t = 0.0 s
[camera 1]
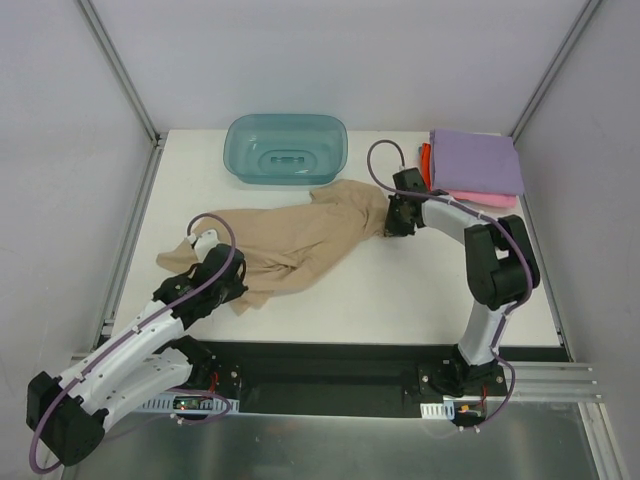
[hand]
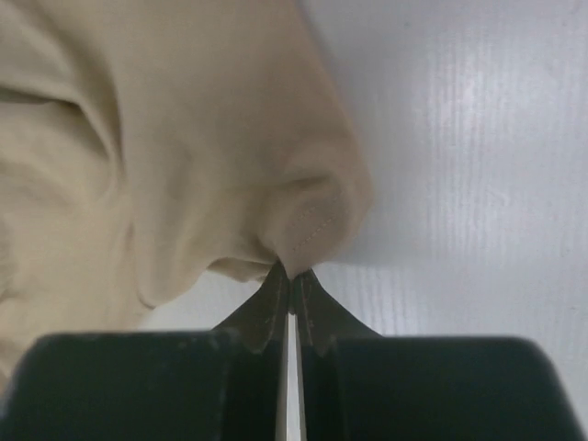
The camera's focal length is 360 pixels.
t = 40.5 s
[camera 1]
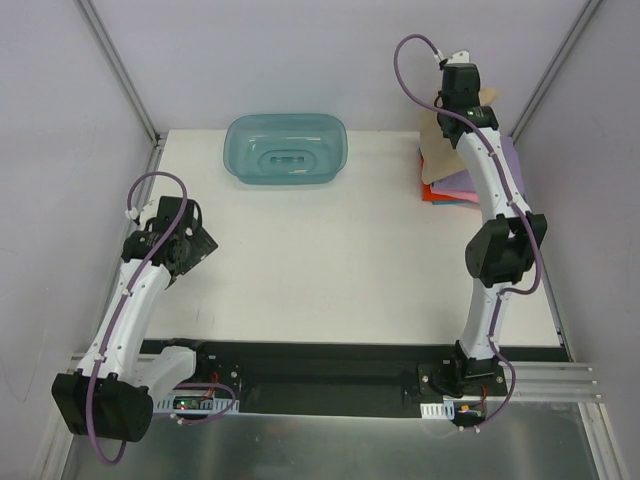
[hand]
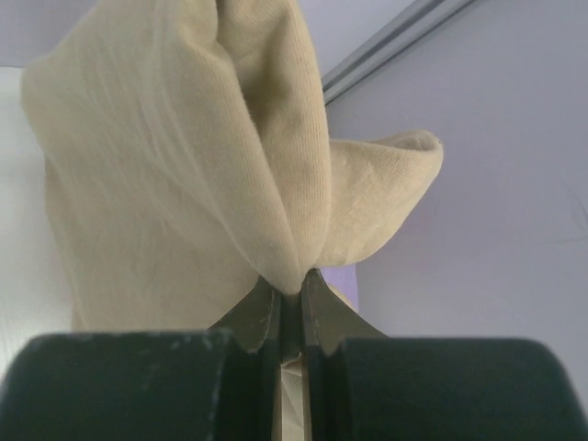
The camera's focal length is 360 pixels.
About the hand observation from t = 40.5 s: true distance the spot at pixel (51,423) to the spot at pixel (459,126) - 42.6 centimetres
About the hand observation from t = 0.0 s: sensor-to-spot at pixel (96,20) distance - 12.4 centimetres
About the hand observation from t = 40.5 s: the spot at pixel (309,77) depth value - 13.6 centimetres
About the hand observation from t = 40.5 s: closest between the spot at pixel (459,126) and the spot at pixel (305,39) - The spot at pixel (305,39)
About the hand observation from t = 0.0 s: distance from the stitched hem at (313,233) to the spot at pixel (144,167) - 7.3 centimetres
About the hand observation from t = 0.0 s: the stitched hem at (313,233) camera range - 14.0 centimetres
